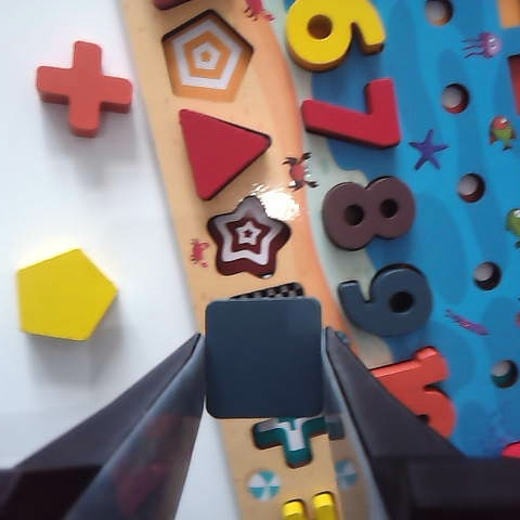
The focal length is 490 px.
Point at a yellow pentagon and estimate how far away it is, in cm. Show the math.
Position in the image: (65, 295)
Edge pixels: (67, 251), (67, 338)
Span in the image = 338 - 251 = 87 px
Actual span ≈ 3.2 cm
Distance from the camera = focal length × actual span / span in the image = 490 × 3.2 / 87 = 18.0 cm
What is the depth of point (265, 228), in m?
0.208
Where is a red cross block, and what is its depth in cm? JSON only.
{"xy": [80, 87], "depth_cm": 18.4}
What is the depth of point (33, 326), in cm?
17.8
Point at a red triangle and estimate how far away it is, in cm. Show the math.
Position in the image: (222, 148)
Edge pixels: (201, 198), (227, 122)
Span in the image = √((227 - 201)² + (198 - 122)²) = 80 px
Actual span ≈ 3.1 cm
Distance from the camera = focal length × actual span / span in the image = 490 × 3.1 / 80 = 19.0 cm
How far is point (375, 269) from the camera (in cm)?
20.9
